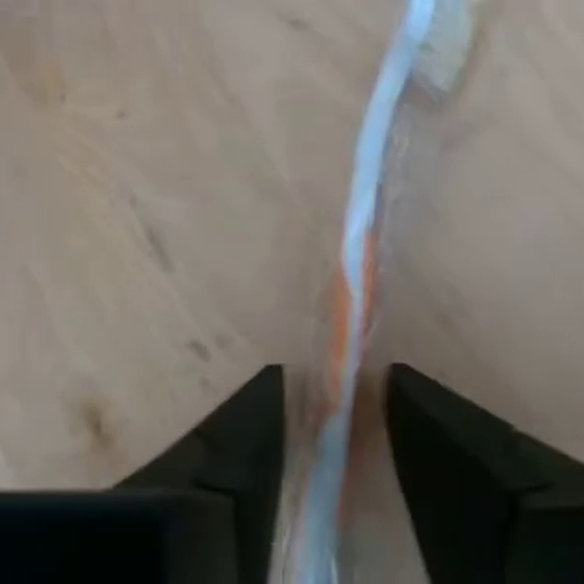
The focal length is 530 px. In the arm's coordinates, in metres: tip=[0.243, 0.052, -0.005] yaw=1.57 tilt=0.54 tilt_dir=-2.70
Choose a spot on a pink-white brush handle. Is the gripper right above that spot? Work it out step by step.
Pink-white brush handle: at (367, 244)
Spot straight below the gripper: (334, 384)
Offset right in the picture ≈ 0.007 m
Offset up in the picture ≈ 0.029 m
Picture right, in the arm's axes = (cos(yaw), sin(yaw)) = (cos(1.57), sin(1.57)) = (0.001, 1.000)
Picture up, in the arm's axes = (-sin(yaw), cos(yaw)) = (-1.000, 0.001)
Move = offset right × picture right + offset up × picture up = 0.007 × (0.001, 1.000) + 0.029 × (-1.000, 0.001) = (-0.029, 0.007) m
Target = tip + move = (0.243, 0.052) + (-0.029, 0.007) = (0.214, 0.059) m
Distance to move = √((-0.029)² + 0.007²) = 0.030 m
Lined up (within 0.02 m)? 0.030 ≥ 0.02, so no
